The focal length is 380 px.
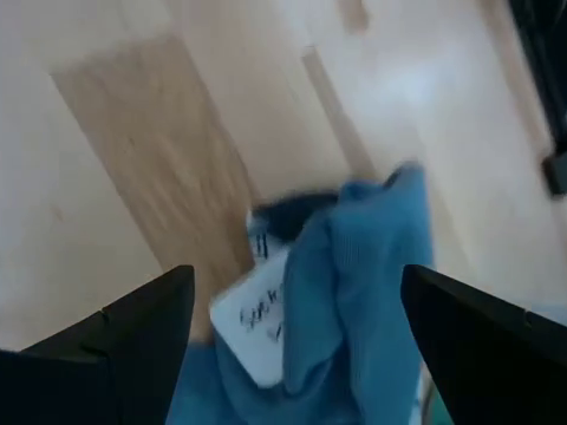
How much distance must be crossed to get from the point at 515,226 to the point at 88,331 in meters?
0.227

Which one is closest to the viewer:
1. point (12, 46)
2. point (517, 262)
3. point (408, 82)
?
point (12, 46)

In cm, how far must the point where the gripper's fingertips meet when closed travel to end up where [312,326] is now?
2.4

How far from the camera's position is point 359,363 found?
0.128 m

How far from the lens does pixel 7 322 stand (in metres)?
0.114

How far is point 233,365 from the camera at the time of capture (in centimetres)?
13.2

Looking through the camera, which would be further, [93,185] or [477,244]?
[477,244]

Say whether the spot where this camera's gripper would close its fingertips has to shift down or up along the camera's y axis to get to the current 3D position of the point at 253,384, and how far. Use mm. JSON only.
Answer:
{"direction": "down", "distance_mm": 40}

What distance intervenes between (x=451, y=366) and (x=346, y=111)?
0.384 ft

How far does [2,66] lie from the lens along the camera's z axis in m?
0.114

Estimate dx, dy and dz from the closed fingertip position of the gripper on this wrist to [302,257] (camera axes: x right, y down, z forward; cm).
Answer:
(0.0, -0.6, 1.4)

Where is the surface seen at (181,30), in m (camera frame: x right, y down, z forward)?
(-0.038, -0.067, 0.139)

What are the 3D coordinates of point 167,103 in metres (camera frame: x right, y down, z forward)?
(-0.042, -0.039, 0.137)

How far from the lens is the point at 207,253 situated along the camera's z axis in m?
0.142

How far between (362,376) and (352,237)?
0.156 feet

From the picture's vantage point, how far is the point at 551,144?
0.764ft

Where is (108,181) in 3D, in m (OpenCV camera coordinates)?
(-0.060, -0.011, 0.128)

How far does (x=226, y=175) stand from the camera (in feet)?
0.481

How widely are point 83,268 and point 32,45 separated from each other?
0.240 feet

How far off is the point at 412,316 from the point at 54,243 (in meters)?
0.111

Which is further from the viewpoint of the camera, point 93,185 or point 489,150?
point 489,150

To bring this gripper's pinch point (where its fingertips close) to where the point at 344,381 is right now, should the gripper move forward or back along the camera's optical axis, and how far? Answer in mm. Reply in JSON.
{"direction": "forward", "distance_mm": 26}

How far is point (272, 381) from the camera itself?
13.4 centimetres

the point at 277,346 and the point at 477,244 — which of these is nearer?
the point at 277,346

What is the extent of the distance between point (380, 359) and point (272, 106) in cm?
10.3

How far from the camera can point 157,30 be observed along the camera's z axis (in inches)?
5.31

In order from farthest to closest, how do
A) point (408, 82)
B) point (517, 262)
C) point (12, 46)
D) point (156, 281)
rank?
point (517, 262) → point (408, 82) → point (12, 46) → point (156, 281)
